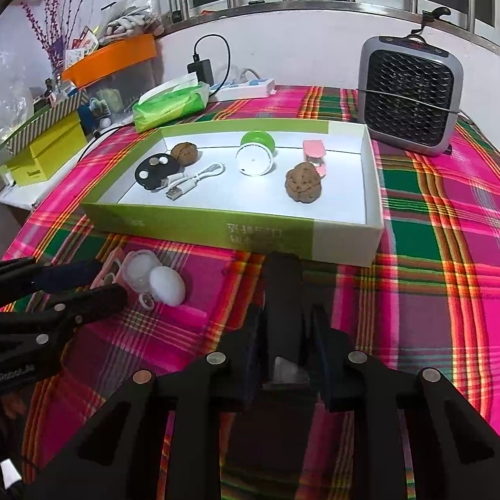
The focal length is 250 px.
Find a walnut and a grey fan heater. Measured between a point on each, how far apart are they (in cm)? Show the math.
Walnut: at (303, 187), depth ≈ 16.9 cm
Grey fan heater: at (409, 81), depth ≈ 18.1 cm
Offset across the image ≈ 17.0 cm
Depth offset = 18.1 - 16.9 = 1.2 cm
Total distance = sqrt(offset across the image^2 + depth offset^2) = sqrt(17.0^2 + 1.2^2) = 17.0 cm
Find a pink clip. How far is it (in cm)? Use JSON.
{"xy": [314, 151], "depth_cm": 19.4}
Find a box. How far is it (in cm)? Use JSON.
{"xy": [339, 234], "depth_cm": 12.8}
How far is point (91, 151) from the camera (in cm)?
33.7
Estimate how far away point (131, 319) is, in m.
0.131
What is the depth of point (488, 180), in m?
0.213
